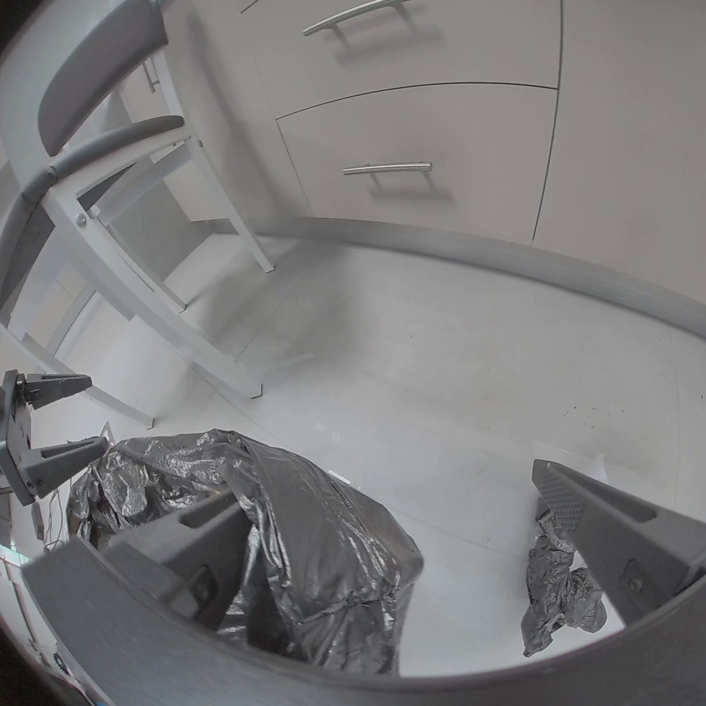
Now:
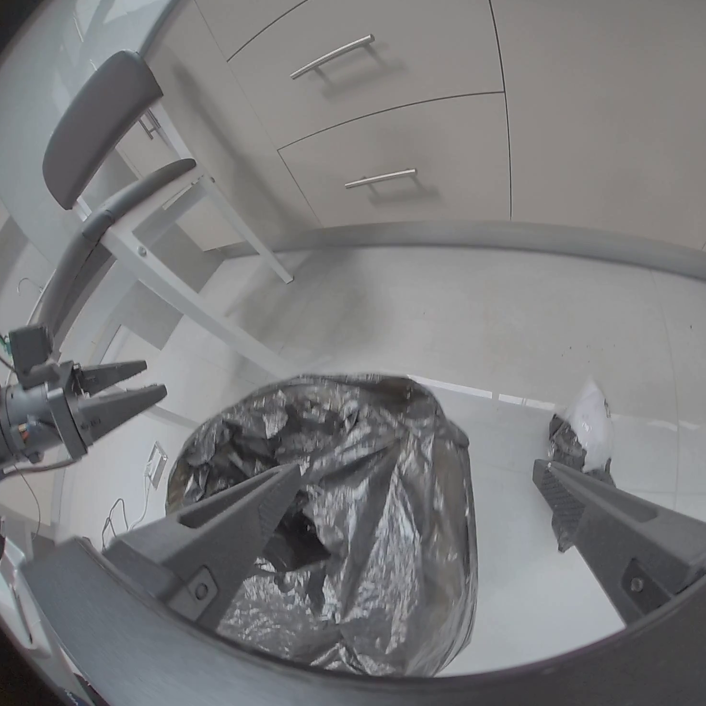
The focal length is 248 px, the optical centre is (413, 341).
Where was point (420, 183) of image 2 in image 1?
[433, 182]
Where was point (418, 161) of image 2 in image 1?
[435, 156]
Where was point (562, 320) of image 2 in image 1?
[569, 368]
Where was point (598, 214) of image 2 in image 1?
[631, 256]
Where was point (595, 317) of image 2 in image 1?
[604, 370]
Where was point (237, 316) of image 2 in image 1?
[205, 302]
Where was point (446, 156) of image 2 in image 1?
[469, 155]
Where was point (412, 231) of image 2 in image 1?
[413, 236]
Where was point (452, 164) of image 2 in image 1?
[475, 165]
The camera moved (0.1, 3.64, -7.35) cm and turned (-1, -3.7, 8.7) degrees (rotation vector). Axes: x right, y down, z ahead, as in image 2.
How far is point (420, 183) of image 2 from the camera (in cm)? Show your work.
Same point in image 1: (433, 182)
Lens distortion: too large to triangulate
Depth ≈ 41.1 cm
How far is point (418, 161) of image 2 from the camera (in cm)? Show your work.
Same point in image 1: (435, 156)
Lens distortion: too large to triangulate
Depth ≈ 37.3 cm
